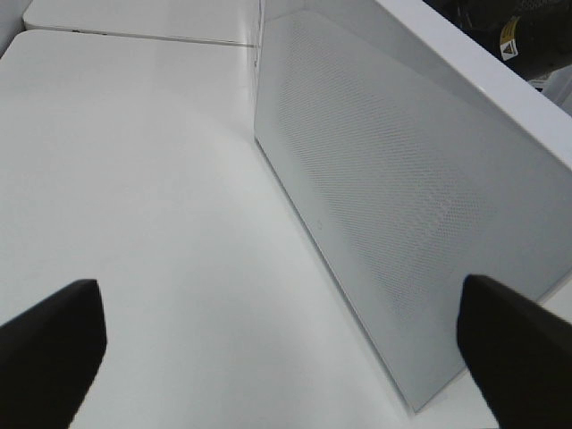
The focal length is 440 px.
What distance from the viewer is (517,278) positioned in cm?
22.2

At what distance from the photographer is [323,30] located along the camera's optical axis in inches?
13.32

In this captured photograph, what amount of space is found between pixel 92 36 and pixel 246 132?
31.6 cm

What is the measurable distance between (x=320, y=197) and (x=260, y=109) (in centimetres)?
15.6

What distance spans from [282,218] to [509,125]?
29.8 cm

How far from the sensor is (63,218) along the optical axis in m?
0.447

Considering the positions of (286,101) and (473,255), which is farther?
(286,101)

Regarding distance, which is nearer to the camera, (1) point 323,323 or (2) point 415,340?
(2) point 415,340

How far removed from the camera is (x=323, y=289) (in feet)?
1.386

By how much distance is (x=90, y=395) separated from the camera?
33.7cm

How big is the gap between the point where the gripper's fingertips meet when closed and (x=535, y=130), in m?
0.146

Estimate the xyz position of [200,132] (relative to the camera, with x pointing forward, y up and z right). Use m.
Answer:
(0.558, 0.079, -0.106)

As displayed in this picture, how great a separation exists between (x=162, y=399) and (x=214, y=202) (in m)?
0.206

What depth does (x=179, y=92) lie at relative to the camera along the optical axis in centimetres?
61.0

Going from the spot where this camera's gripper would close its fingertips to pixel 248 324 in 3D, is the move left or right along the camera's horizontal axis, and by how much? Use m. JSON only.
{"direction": "left", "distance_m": 0.031}

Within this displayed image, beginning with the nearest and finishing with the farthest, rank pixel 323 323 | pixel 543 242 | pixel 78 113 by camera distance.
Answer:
pixel 543 242 < pixel 323 323 < pixel 78 113

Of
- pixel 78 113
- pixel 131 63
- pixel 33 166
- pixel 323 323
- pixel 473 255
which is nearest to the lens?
pixel 473 255

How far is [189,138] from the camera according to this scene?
0.548m

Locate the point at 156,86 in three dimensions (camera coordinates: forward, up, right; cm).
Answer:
(61.4, 15.1, -17.6)

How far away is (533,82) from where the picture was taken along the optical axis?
19.84 inches

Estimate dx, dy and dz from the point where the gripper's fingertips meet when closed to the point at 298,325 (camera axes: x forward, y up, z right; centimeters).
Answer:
(27.3, -8.5, 1.2)

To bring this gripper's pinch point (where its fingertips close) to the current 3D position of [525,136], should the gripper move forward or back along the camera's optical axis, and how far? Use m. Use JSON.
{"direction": "forward", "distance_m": 0.076}

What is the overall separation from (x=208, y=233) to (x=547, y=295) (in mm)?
316

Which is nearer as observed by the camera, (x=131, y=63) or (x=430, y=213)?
(x=430, y=213)

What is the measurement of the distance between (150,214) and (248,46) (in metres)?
0.367

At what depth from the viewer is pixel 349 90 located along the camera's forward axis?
1.060 ft

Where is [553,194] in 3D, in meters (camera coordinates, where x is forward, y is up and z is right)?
(0.192, 0.000, 0.116)
